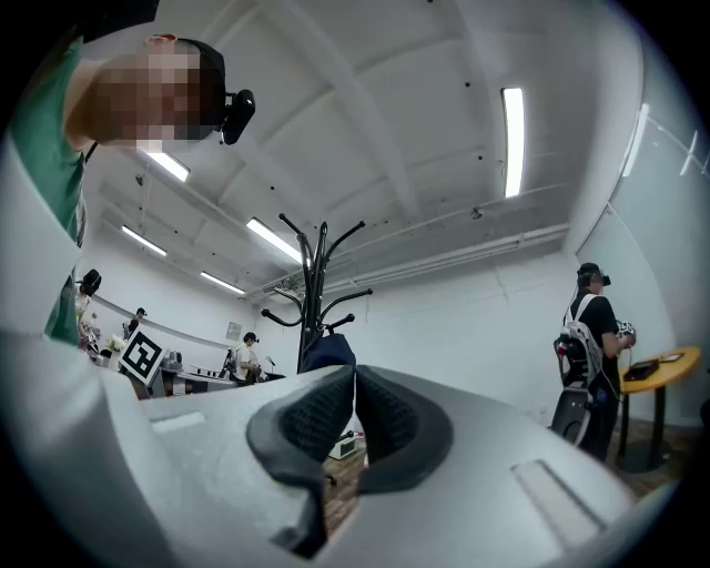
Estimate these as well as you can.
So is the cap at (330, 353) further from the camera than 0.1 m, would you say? Yes.
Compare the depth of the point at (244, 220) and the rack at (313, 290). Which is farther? The point at (244, 220).
